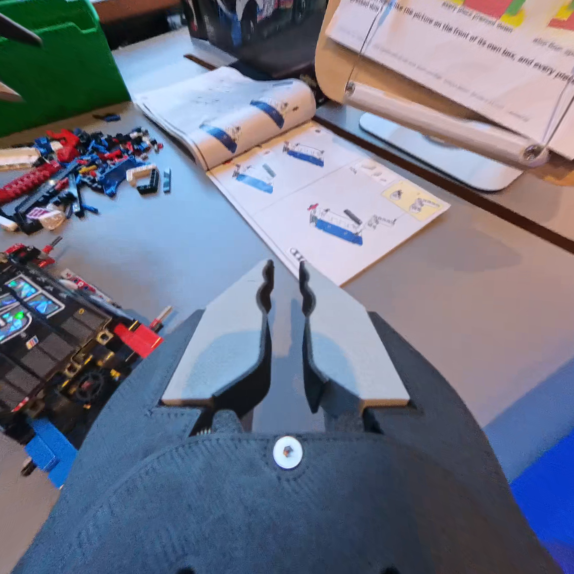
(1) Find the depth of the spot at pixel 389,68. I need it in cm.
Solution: 26.0 cm.
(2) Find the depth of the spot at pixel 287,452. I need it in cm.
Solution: 5.2 cm.
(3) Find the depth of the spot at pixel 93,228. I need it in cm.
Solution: 28.8 cm.
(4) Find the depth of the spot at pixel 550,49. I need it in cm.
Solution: 19.5 cm.
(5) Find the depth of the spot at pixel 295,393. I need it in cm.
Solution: 19.1 cm.
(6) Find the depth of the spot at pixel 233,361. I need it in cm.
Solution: 7.4 cm.
